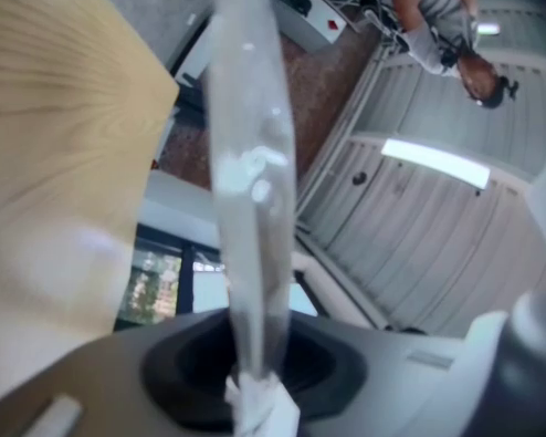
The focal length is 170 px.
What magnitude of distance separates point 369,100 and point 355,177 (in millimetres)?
1918

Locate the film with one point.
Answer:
[249,162]

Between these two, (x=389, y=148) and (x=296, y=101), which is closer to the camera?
(x=389, y=148)

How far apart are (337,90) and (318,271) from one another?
2.85 meters

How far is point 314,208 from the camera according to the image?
114.47 inches

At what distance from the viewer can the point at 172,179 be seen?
187.7 cm

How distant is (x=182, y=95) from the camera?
1.47m

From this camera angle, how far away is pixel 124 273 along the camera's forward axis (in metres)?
0.33

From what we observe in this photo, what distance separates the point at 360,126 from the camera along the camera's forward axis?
8.442ft

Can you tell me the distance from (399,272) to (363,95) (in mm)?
2579

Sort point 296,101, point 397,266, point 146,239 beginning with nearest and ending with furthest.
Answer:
point 146,239 → point 397,266 → point 296,101

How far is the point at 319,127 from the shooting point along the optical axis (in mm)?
2555

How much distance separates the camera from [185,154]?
6.488 feet

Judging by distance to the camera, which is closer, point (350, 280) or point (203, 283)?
point (203, 283)

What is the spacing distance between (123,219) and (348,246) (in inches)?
92.26

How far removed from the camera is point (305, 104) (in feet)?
7.54

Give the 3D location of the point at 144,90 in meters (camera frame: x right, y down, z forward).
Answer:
(-0.142, -0.152, 0.130)

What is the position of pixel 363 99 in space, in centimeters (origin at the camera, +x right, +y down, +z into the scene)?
(145.9, -186.1, 219.4)
